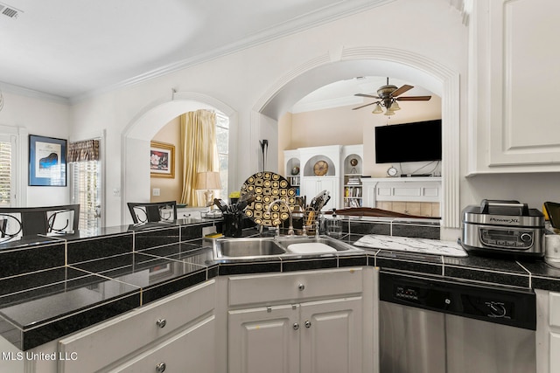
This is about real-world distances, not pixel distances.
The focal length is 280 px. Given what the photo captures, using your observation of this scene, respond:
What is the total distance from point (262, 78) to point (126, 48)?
58.2 inches

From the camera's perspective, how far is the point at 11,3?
2150 millimetres

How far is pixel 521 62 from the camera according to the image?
1.38 m

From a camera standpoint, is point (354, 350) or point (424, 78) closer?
point (354, 350)

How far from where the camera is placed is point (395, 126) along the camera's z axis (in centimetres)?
537

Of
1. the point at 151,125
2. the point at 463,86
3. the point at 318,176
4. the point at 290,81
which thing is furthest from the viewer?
the point at 318,176

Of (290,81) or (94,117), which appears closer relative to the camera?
(290,81)

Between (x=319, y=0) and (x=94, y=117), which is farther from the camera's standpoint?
(x=94, y=117)

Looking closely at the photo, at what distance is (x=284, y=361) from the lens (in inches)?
55.8

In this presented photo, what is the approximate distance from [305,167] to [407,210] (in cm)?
231

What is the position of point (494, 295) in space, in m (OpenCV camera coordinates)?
(0.92, 0.47, 1.20)

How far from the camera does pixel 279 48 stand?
98.2 inches

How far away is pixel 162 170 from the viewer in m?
4.53

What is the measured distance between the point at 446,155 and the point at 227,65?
2145 millimetres

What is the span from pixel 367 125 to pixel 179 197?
3.94 meters

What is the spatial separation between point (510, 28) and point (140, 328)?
2.14 metres

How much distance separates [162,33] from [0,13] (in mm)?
1218

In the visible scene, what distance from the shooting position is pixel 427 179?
16.1 feet

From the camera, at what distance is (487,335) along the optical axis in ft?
4.04

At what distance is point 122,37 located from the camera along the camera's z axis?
2627 millimetres

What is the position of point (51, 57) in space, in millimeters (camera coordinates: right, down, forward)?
(-2511, -1421, 3068)

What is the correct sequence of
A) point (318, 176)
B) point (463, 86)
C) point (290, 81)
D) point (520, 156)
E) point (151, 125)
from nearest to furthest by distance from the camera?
point (520, 156) → point (463, 86) → point (290, 81) → point (151, 125) → point (318, 176)

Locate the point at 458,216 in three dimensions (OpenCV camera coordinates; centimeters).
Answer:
(115, 19, 180)
